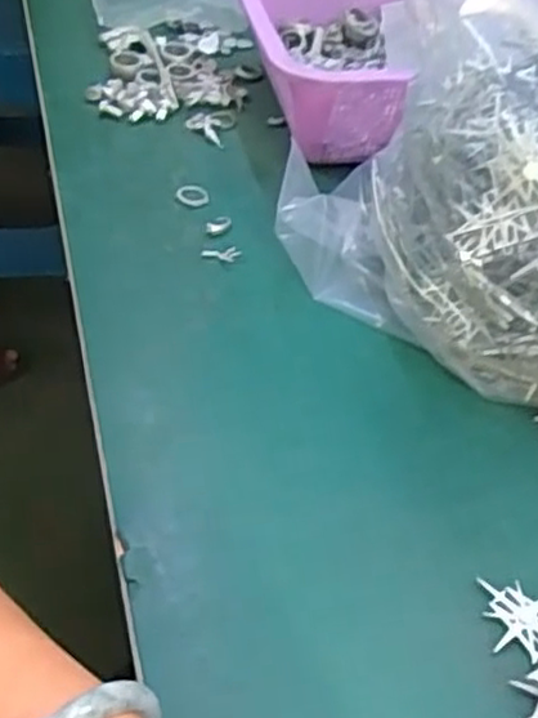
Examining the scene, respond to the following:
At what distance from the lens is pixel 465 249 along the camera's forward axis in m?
0.402

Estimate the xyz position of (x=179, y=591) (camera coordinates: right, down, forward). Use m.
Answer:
(-0.038, 0.098, 0.351)

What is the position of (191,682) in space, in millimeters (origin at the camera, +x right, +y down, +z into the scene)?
(-31, 127, 326)

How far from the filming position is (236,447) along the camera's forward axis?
1.353ft

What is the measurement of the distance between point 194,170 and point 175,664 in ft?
1.136

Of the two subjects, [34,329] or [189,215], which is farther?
[34,329]

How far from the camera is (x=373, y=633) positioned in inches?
13.68

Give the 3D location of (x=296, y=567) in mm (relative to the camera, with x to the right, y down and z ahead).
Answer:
(12, 91, 366)

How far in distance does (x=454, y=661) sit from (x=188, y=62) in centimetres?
50.4

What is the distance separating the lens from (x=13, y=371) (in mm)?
1416

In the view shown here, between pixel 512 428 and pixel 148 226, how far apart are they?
0.827ft

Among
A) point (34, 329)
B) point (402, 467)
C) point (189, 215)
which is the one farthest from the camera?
point (34, 329)

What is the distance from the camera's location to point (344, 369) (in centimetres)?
46.0

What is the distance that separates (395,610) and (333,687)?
0.151ft

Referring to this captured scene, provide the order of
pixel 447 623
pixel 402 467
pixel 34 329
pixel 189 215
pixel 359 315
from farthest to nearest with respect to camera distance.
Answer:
pixel 34 329 > pixel 189 215 > pixel 359 315 > pixel 402 467 > pixel 447 623

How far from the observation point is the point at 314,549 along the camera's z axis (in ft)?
1.224

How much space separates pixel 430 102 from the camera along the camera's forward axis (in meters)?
0.440

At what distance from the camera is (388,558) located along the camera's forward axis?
1.231 ft

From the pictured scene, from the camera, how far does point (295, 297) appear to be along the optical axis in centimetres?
50.0

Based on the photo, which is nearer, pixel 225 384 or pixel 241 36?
pixel 225 384

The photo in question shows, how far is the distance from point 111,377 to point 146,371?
0.061ft

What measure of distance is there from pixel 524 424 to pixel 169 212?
0.254m

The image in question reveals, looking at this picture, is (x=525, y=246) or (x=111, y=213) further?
(x=111, y=213)
